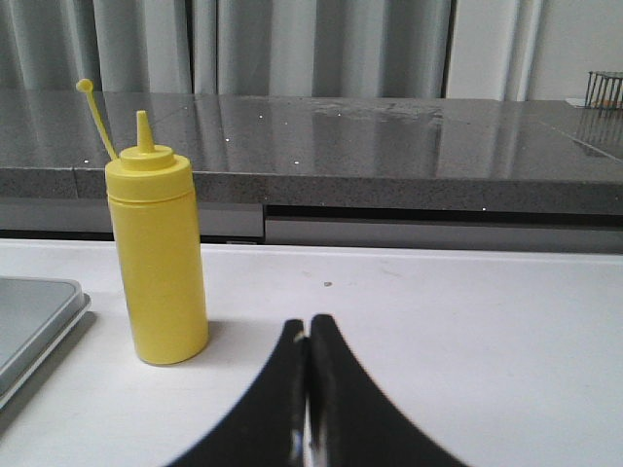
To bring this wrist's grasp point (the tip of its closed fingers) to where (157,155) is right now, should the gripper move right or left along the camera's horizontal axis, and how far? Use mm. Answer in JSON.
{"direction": "left", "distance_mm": 112}

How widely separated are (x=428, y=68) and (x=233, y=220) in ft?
2.35

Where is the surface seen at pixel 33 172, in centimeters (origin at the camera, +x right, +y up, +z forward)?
(-32.8, 5.9, 57.8)

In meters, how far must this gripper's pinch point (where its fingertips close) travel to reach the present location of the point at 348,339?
0.32

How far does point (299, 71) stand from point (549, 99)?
22.65 inches

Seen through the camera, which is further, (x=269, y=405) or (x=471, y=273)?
(x=471, y=273)

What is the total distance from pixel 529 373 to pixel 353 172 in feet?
0.94

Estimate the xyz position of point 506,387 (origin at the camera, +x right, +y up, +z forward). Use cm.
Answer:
(15.4, -12.8, 37.5)

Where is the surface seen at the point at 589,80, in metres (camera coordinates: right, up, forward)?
(0.614, 0.310, 1.057)

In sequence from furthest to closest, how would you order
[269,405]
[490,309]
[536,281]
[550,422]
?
[536,281] > [490,309] > [550,422] > [269,405]

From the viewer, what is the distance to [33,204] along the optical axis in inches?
24.01

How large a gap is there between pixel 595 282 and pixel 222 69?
890mm

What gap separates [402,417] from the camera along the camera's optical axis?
2.90 inches

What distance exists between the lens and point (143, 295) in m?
0.37

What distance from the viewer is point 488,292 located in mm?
504

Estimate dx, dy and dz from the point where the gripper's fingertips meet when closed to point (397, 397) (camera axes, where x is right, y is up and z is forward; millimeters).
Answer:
(65, -101, 249)

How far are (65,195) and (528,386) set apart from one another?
537mm

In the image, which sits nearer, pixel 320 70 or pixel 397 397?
pixel 397 397

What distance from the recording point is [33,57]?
1142mm

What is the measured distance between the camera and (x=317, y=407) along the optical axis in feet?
0.29

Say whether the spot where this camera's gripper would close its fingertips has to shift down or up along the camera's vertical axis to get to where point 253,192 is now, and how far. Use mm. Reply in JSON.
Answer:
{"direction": "up", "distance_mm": 68}

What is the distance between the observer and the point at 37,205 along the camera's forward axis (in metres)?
0.61

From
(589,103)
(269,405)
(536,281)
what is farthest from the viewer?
(589,103)

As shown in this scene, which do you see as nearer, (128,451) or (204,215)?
(128,451)

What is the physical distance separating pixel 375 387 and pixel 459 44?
1.13 meters

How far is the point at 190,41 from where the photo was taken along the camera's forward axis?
44.37 inches

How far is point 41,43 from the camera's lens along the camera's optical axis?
1139 mm
